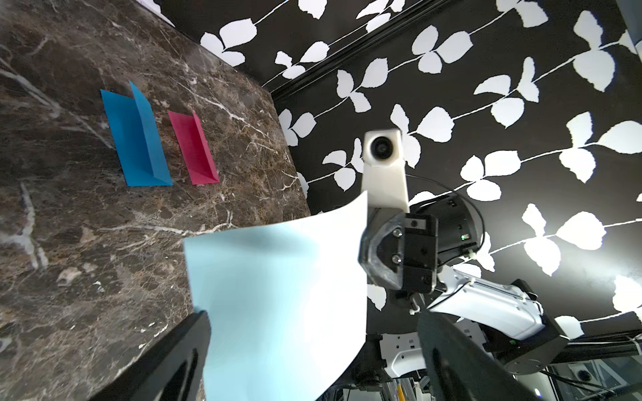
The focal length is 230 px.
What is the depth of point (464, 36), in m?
0.671
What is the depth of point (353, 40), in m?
0.733
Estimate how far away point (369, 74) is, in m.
0.763
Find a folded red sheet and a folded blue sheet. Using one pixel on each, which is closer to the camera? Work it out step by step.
Folded red sheet: at (194, 149), depth: about 38.3 cm
Folded blue sheet: at (139, 139), depth: about 29.9 cm
Comparison: 29.9 < 38.3
Answer: folded blue sheet
